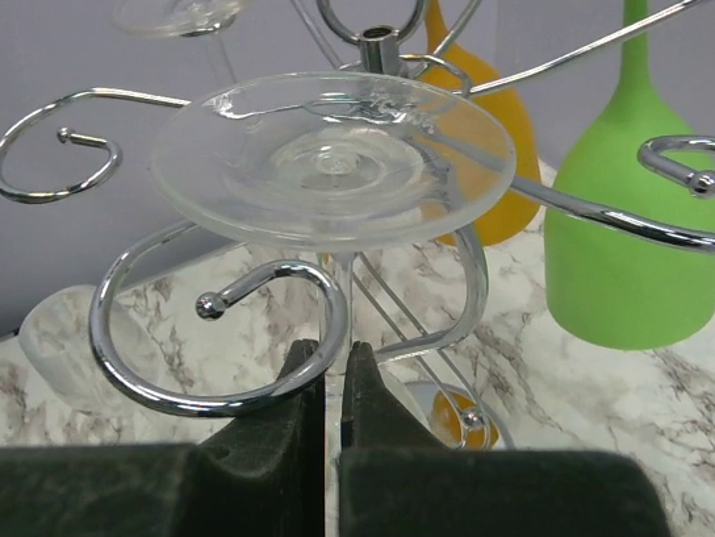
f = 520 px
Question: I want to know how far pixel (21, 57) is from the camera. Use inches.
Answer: About 17.9 in

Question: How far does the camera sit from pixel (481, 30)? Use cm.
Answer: About 63.4 cm

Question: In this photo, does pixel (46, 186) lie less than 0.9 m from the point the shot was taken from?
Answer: Yes

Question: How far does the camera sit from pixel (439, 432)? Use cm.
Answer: About 39.2 cm

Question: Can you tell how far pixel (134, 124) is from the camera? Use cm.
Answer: About 52.8 cm

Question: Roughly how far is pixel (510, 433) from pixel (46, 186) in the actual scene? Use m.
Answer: About 0.508 m

